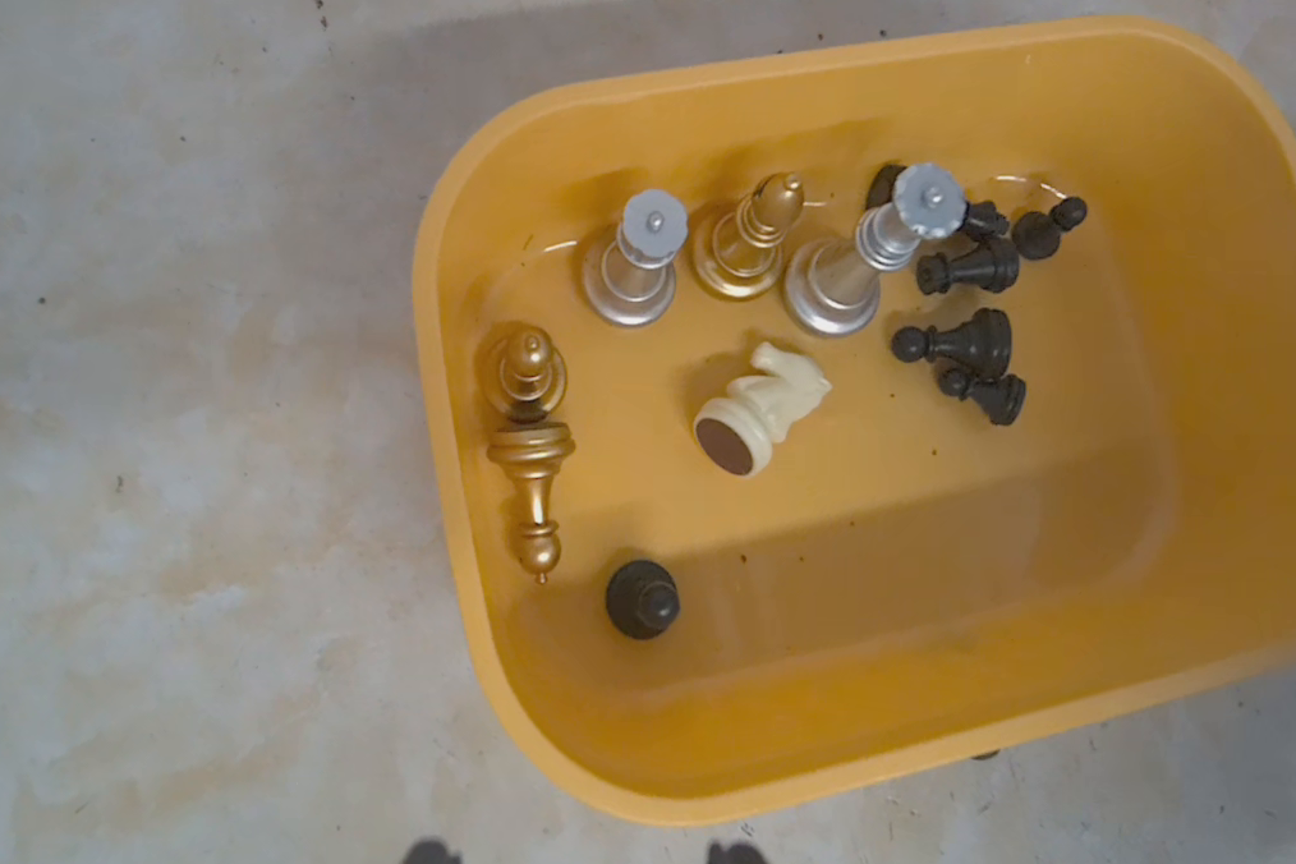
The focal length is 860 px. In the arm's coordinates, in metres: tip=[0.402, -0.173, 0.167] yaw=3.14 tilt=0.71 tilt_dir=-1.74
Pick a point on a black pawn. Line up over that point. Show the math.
Black pawn: pixel (978, 345)
Where the gripper would land: (476, 697)
Gap right in the image: about 0.150 m
Gap up in the image: about 0.095 m
Image right, in the arm's axes = (cos(yaw), sin(yaw)) = (cos(3.14), sin(3.14)) = (-1.000, 0.002)
Image up, in the arm's axes = (-sin(yaw), cos(yaw)) = (-0.002, -1.000)
Move = gap right * image right + gap up * image up = 0.150 * (-1.000, 0.002) + 0.095 * (-0.002, -1.000) = (-0.150, -0.095) m
Goal = tip + move = (0.402, -0.173) + (-0.150, -0.095) = (0.252, -0.268) m
Distance to move = sqrt((-0.150)^2 + (-0.095)^2) = 0.178 m
Lined up already (within 0.02 m)? 0.178 >= 0.02, so no
